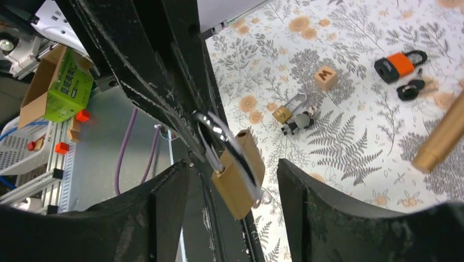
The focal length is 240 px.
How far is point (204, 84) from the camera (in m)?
0.148
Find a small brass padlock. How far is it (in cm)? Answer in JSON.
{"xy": [283, 112], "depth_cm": 45.0}
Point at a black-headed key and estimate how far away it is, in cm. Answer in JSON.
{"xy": [411, 89], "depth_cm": 36.6}
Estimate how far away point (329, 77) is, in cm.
41.7
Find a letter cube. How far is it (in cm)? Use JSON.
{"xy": [325, 77], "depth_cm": 42.0}
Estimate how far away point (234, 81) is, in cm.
54.5
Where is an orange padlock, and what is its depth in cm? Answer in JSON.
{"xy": [395, 65], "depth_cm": 38.6}
